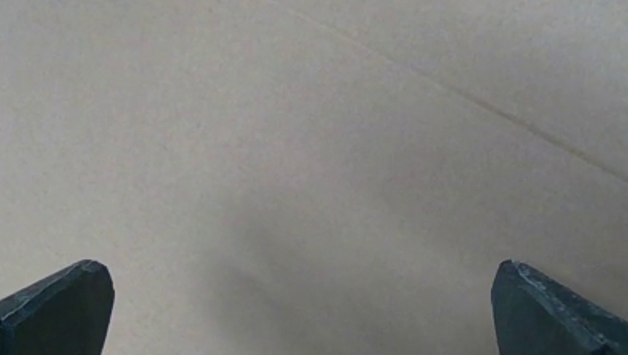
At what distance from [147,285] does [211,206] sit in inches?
1.33

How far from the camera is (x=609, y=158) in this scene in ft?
0.52

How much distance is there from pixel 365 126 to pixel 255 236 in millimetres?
45

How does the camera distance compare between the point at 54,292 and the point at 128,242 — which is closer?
the point at 54,292

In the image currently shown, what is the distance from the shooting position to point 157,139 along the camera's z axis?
21.5cm

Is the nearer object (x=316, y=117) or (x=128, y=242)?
(x=316, y=117)

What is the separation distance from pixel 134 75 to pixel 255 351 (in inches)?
3.72

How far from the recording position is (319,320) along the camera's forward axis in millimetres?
187

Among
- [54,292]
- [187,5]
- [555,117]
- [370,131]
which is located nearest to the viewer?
[54,292]

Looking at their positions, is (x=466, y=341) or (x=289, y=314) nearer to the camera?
(x=466, y=341)

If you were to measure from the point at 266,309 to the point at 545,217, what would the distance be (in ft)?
0.26

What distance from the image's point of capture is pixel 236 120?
0.666ft

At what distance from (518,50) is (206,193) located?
9.7 cm

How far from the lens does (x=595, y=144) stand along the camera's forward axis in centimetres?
15.9

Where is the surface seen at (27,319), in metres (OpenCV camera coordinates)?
(-0.045, 0.023, 0.110)

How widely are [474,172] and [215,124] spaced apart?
0.08 metres

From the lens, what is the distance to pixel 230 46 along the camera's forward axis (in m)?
0.21

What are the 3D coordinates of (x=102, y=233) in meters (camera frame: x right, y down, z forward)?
(-0.067, 0.018, 0.222)

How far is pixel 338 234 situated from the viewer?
0.19 meters

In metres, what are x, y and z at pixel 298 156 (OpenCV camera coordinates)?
(-0.004, -0.006, 0.193)

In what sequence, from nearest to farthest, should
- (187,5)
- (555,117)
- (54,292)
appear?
(54,292)
(555,117)
(187,5)

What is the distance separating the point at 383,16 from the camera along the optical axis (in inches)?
7.27

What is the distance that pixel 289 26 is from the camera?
197 millimetres
